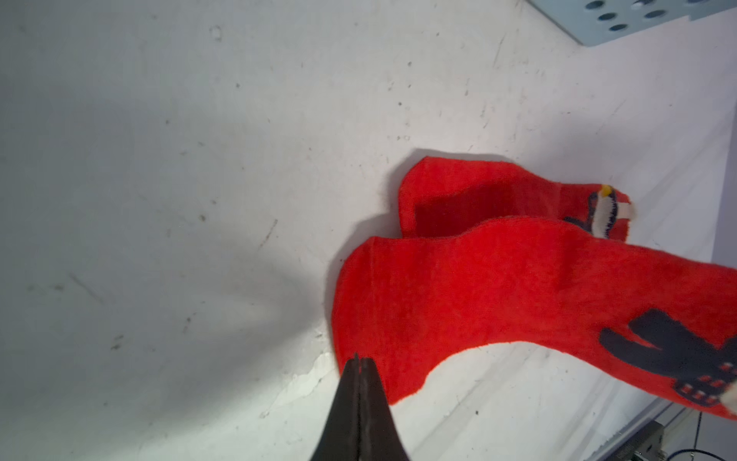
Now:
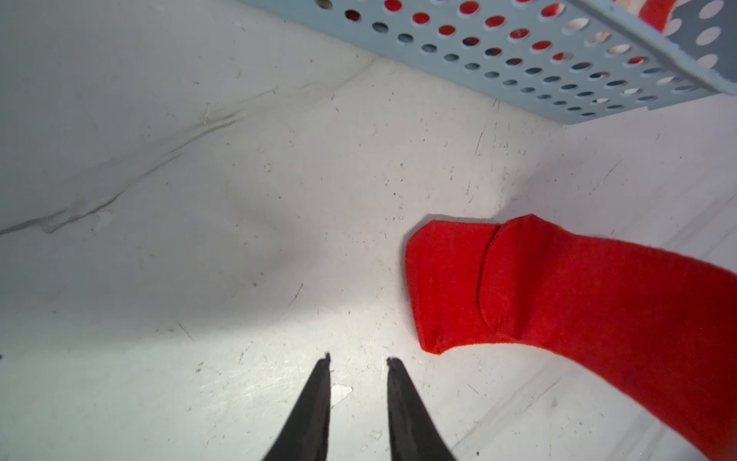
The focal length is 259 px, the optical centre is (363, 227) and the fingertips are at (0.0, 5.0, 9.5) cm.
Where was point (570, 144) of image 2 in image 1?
[587, 70]
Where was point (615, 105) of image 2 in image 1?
[656, 11]
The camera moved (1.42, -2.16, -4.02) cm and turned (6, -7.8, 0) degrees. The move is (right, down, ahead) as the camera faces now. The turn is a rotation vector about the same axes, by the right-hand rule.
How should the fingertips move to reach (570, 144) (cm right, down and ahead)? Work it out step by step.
Match in image 1: (587, 70)
Lens distortion: small
Corrected for the turn = (587, 70) rotated by (-6, 7.8, 0) degrees = (640, 87)
Disparity in x = 640 − 570 = 70 px
Pixels from centre = 640 − 363 = 277 px
Depth = (focal length × move right − pixels from centre × move ahead) ÷ disparity = (259 × 1.42 − 277 × (-4.02)) ÷ 70 = (367.78 − (-1113.54)) ÷ 70 = 1481.32 ÷ 70 = 21.2 cm
Right of the camera ≈ 17.1 cm
Down from the camera ≈ -6.3 cm
Offset = (right, down, depth) − fingertips = (17.1, -6.3, 21.2) − (0.0, 5.0, 9.5) = (17.1, -11.3, 11.7) cm
Between the fingers? no
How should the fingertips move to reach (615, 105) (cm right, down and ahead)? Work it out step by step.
Match in image 1: (656, 11)
Lens distortion: small
Corrected for the turn = (656, 11) rotated by (-6, 7.8, 0) degrees = (719, 20)
Disparity in x = 719 − 615 = 104 px
Pixels from centre = 719 − 363 = 356 px
Depth = (focal length × move right − pixels from centre × move ahead) ÷ disparity = (259 × 1.42 − 356 × (-4.02)) ÷ 104 = (367.78 − (-1431.12)) ÷ 104 = 1798.9 ÷ 104 = 17.3 cm
Right of the camera ≈ 16.9 cm
Down from the camera ≈ -7.6 cm
Offset = (right, down, depth) − fingertips = (16.9, -7.6, 17.3) − (0.0, 5.0, 9.5) = (16.9, -12.6, 7.8) cm
Between the fingers? no
